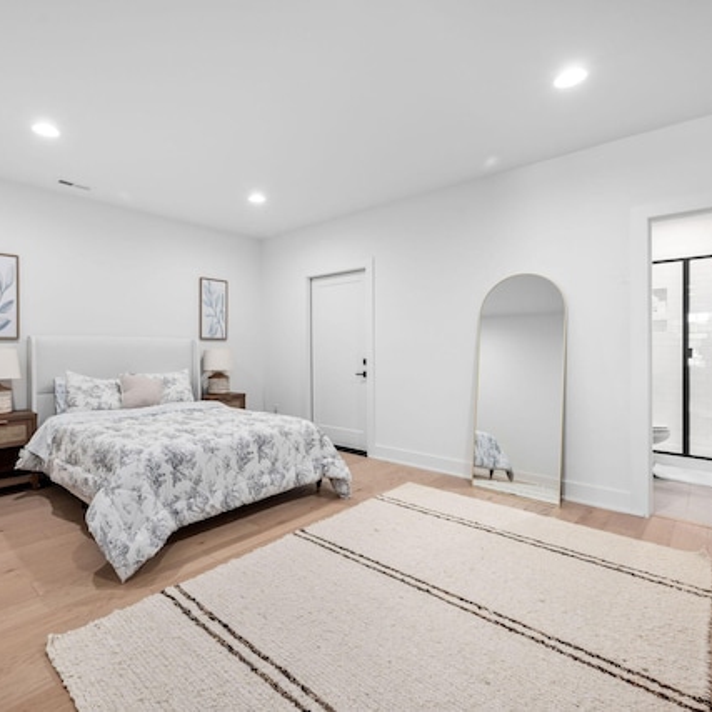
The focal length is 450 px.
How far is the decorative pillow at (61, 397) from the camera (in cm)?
385.5
